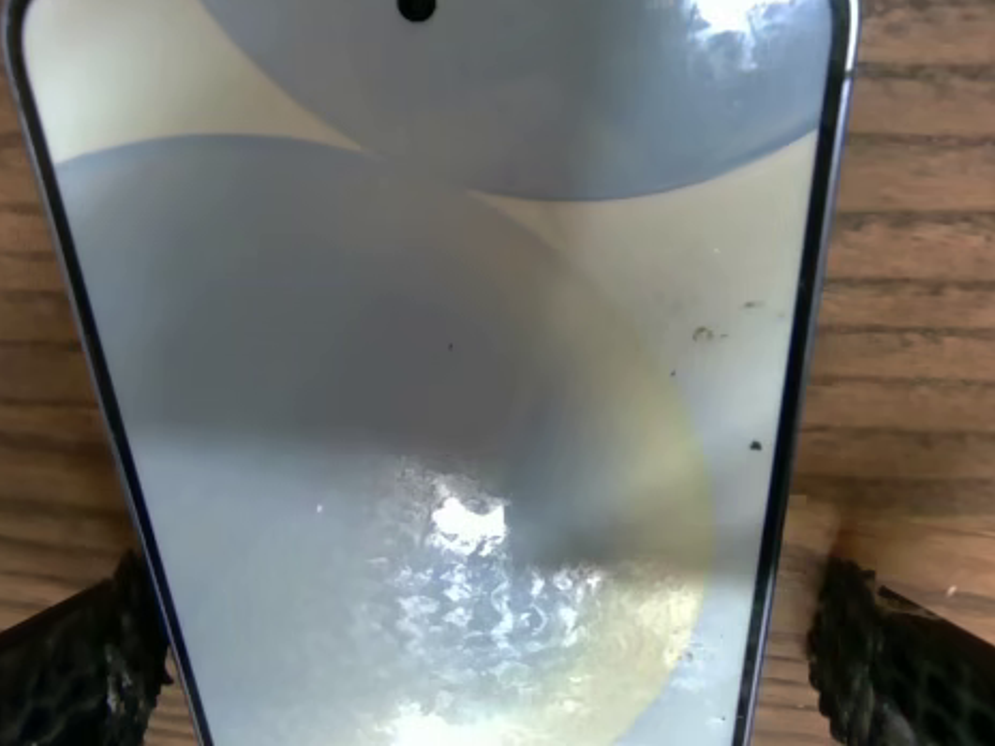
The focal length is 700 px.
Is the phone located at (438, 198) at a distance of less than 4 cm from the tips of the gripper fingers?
nope
